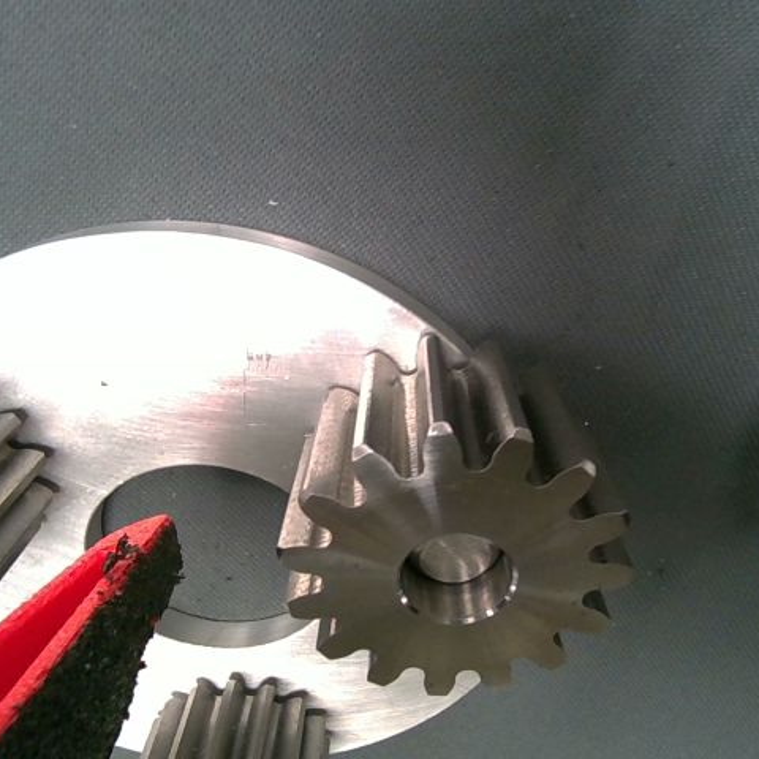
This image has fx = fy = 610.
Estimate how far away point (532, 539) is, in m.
0.082
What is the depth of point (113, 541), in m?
0.083
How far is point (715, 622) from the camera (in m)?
0.150
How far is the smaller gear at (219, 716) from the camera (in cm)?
14.1
